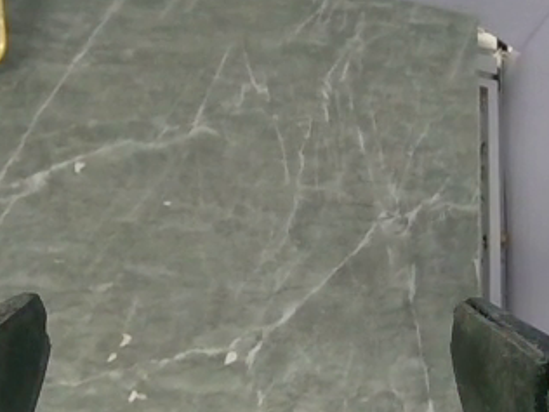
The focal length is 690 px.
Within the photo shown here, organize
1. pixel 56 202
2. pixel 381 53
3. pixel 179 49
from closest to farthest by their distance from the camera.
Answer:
pixel 56 202
pixel 179 49
pixel 381 53

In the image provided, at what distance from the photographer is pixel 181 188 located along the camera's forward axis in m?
0.55

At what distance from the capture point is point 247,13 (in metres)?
0.64

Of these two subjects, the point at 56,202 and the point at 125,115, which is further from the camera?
the point at 125,115

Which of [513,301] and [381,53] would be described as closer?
[513,301]

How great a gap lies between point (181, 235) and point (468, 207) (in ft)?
0.81

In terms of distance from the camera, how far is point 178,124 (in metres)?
0.58

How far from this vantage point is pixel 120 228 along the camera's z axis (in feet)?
1.74

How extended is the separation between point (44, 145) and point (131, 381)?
204mm

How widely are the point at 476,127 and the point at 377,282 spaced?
18.9 centimetres

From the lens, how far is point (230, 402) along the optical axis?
19.19 inches

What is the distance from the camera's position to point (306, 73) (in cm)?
62.6

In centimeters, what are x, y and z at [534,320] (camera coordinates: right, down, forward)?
(21.3, 9.4, 55.6)

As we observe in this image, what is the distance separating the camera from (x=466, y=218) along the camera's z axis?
588 mm

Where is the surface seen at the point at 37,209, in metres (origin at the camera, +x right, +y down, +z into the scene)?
(-0.183, 0.003, 0.525)

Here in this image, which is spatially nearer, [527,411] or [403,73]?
[527,411]

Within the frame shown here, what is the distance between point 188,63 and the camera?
0.61 m

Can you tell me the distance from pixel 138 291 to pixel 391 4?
1.251 feet

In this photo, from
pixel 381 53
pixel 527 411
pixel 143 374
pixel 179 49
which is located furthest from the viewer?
pixel 381 53

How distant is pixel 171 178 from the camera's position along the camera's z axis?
557 millimetres

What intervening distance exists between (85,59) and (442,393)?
40.3 cm

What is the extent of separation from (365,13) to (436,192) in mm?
197

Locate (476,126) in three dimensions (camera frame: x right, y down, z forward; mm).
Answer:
(187, -74, 634)
